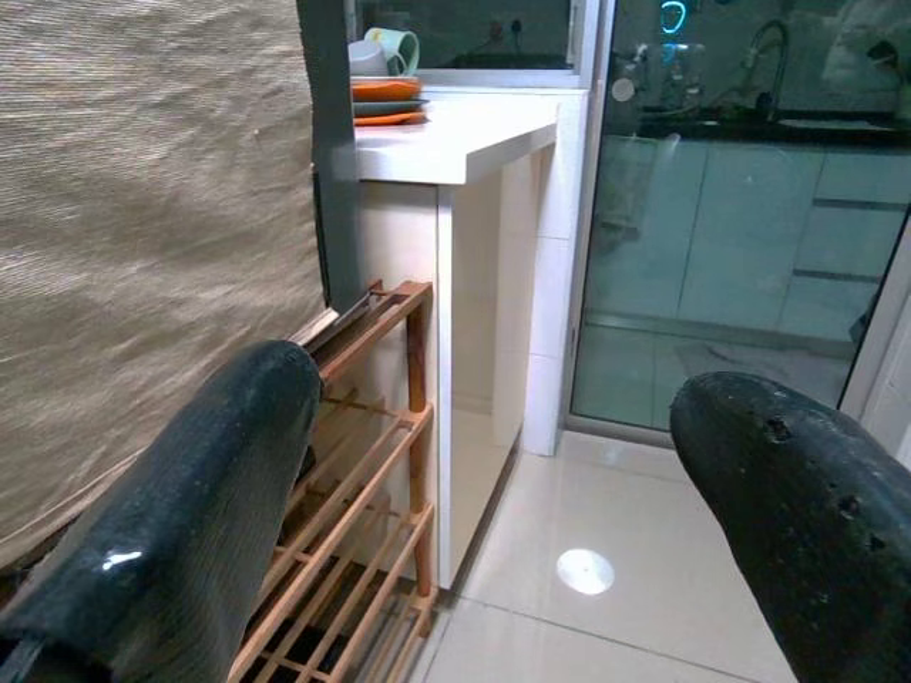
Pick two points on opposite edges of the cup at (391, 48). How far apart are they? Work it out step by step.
True span ≈ 7.0 cm
Edge pixels: (388, 72), (394, 30)
Span in the image = √((394 − 388)² + (72 − 30)²) = 42 px
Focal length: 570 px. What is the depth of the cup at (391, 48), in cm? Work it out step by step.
Depth = focal length × true span ÷ span in the image = 570 × 7.0 ÷ 42 = 95.0 cm
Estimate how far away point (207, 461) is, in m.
0.064
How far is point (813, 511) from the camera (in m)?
0.067
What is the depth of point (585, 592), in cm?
100.1
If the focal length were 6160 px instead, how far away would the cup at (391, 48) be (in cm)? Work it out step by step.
Depth = focal length × true span ÷ span in the image = 6160 × 7.0 ÷ 42 = 1026.7 cm
